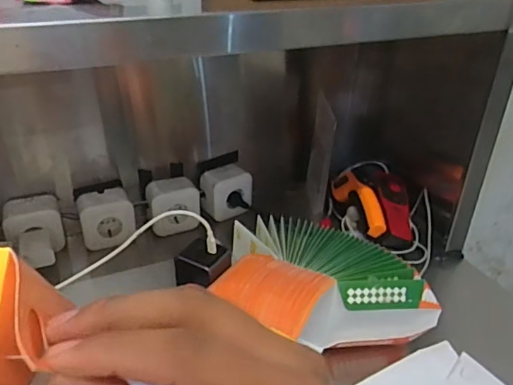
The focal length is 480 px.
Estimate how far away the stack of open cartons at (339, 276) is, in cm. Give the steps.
Endpoints: (233, 234), (436, 325)
True size ≈ 28.6 cm
Apparent size = √((436 - 233)² + (325 - 234)²) = 222 px
Depth = focal length · true size / apparent size = 480 · 28.6 / 222 = 61.8 cm
